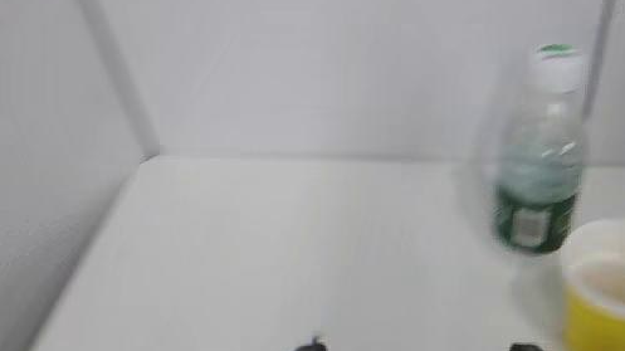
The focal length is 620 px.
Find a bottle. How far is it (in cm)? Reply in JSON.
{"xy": [542, 160], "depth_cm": 40.4}
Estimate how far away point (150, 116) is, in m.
0.557
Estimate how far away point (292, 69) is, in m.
0.514
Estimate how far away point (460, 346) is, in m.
0.427
